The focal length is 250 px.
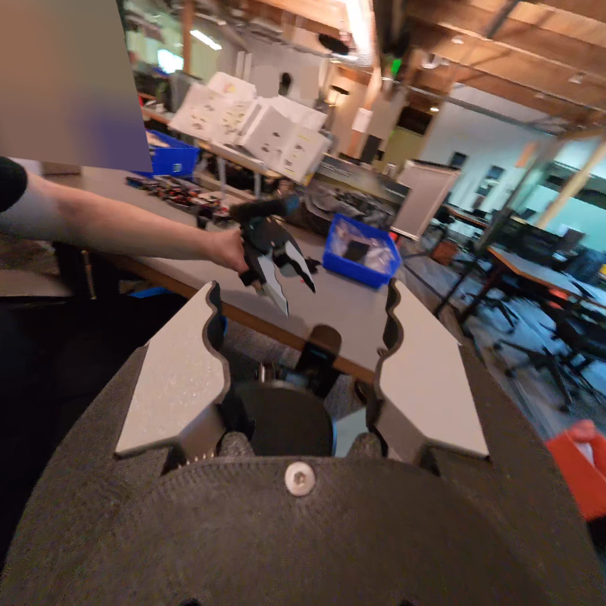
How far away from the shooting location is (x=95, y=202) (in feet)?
1.38

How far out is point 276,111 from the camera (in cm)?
84.6

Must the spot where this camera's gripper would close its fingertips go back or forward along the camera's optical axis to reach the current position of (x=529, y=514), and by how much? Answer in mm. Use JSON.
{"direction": "back", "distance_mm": 104}

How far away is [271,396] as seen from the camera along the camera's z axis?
0.26 metres

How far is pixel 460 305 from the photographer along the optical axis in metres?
2.99

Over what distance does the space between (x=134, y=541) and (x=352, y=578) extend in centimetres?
3.5

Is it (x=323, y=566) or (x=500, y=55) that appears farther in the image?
(x=500, y=55)

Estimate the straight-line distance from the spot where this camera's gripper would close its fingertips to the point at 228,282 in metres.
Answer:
0.42

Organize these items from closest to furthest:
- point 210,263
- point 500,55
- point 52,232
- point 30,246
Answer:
point 52,232, point 210,263, point 30,246, point 500,55

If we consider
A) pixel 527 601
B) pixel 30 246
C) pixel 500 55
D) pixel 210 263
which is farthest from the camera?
pixel 500 55

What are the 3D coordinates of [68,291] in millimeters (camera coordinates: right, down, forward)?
(-494, -25, 535)

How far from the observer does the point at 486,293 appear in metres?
2.37

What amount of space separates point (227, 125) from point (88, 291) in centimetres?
67.1

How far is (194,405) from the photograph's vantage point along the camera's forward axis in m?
0.07

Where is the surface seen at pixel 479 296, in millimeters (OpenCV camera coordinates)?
(1677, -61, 2410)

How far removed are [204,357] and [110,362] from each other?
47.7cm

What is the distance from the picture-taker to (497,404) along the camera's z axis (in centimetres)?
6.8

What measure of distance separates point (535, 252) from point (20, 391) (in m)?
4.19

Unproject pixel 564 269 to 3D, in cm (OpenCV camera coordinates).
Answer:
(368.2, -47.7, 357.6)

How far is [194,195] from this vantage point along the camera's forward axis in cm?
77.0

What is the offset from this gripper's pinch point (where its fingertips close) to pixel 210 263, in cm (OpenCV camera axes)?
(-20.9, -7.5, 42.1)

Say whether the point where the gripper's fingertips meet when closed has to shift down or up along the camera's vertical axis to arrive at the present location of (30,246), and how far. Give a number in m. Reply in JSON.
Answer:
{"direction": "up", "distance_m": 0.321}

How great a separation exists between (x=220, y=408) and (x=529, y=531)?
0.07m

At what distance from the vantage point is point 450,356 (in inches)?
3.27

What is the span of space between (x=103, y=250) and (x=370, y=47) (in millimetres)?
6460

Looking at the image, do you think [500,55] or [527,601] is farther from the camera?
[500,55]
